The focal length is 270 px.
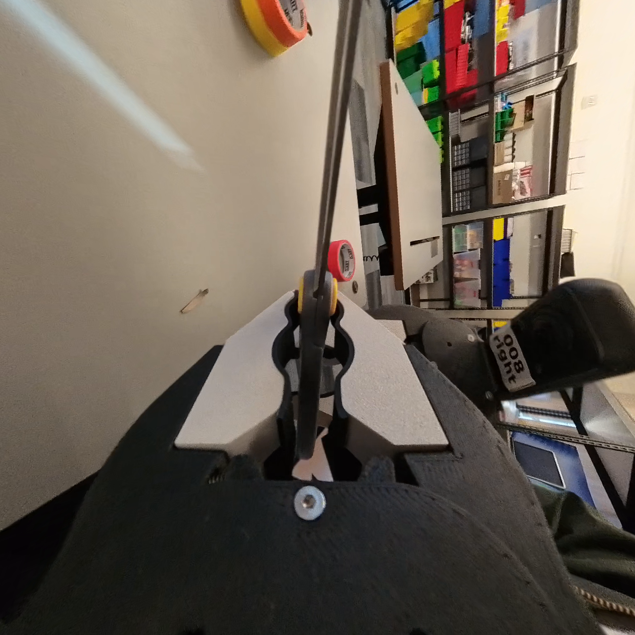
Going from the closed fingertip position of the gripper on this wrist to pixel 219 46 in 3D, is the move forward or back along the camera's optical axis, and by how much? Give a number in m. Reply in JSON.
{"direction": "forward", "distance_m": 0.197}

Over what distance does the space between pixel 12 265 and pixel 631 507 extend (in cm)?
256.5

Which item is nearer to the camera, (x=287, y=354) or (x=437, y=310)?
(x=287, y=354)

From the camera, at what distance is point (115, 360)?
0.826 ft

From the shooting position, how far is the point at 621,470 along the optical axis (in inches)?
62.31

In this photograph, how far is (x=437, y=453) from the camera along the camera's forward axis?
0.062 metres

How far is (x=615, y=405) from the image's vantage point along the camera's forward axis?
184.0 cm

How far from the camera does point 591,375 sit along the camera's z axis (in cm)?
11.2

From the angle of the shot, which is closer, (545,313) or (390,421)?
(390,421)

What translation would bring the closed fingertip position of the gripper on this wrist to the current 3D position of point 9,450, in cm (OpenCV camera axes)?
(-22.4, 11.2, 4.2)

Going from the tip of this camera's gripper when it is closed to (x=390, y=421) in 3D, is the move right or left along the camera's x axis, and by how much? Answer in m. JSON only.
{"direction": "right", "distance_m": 0.019}

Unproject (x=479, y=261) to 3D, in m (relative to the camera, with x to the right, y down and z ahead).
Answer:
(2.145, -0.744, 3.537)

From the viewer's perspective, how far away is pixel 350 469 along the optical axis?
217mm

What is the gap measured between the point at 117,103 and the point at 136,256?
14.2 centimetres

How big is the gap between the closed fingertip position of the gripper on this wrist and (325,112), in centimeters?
62.0

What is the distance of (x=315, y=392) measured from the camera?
0.429 feet

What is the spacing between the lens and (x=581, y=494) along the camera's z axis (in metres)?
1.321

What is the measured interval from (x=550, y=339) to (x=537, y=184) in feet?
15.604

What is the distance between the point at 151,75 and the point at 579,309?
16.29 inches

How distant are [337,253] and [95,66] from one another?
0.423m

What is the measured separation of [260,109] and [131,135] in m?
0.231

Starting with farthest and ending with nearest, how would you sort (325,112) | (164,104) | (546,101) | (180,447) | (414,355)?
(546,101) > (325,112) > (164,104) > (414,355) > (180,447)

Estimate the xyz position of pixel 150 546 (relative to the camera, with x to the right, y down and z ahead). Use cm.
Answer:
(-2.8, 3.9, 4.5)

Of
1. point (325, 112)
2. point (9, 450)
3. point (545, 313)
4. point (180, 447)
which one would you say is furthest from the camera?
point (325, 112)

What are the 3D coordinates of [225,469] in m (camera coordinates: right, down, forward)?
(-0.022, 0.036, 0.062)

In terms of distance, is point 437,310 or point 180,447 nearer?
point 180,447

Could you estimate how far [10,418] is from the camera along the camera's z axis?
0.640 ft
